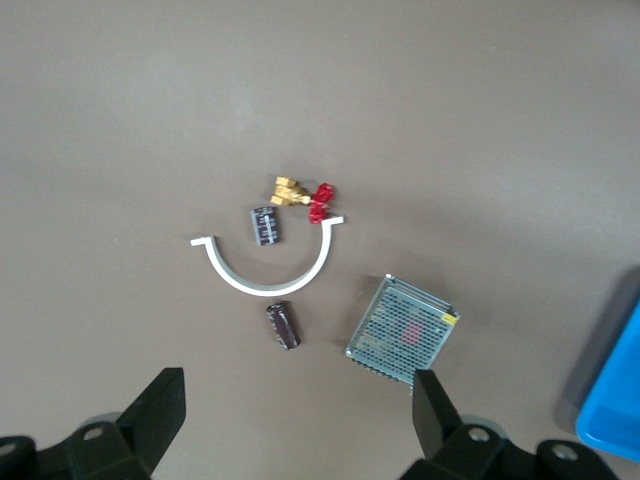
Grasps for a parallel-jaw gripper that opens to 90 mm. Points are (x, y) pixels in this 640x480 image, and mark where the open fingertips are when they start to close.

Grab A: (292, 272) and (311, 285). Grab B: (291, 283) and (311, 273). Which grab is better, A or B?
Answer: A

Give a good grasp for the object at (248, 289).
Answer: [[290, 273], [299, 292]]

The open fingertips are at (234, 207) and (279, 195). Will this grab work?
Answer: No

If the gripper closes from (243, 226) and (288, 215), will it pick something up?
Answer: Yes

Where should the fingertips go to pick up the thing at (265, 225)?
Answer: [[249, 227], [285, 221]]

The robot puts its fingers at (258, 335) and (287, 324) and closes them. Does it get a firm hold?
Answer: No

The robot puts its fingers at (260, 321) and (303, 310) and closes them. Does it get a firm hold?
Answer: Yes

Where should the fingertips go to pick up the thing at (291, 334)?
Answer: [[270, 329], [299, 319]]

